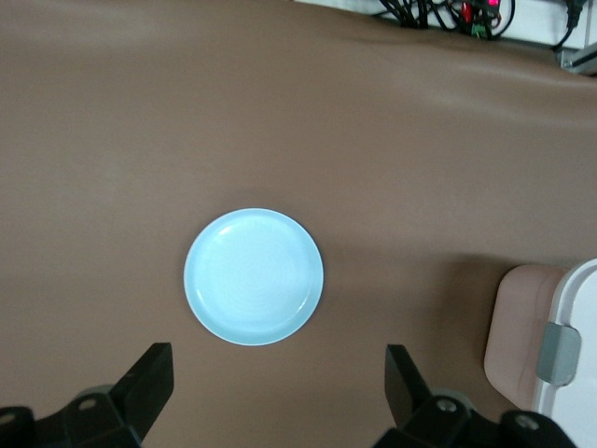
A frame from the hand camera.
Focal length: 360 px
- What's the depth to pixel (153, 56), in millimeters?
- 487 mm.
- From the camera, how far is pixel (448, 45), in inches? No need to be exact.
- 21 in.
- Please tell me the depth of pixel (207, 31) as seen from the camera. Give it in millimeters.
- 496 mm.
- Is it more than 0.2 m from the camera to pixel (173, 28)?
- Yes.
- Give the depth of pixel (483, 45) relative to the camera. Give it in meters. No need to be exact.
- 0.55 m.
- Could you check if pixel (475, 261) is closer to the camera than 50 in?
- Yes.
